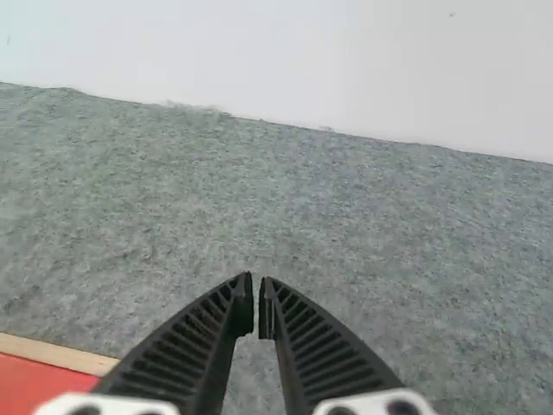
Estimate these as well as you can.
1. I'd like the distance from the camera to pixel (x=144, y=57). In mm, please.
457
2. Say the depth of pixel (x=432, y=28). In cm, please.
36.5
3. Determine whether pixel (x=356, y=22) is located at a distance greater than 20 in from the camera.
No.
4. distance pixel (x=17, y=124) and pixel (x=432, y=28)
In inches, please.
17.1
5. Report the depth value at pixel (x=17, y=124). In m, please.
0.426
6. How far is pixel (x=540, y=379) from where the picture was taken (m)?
0.245
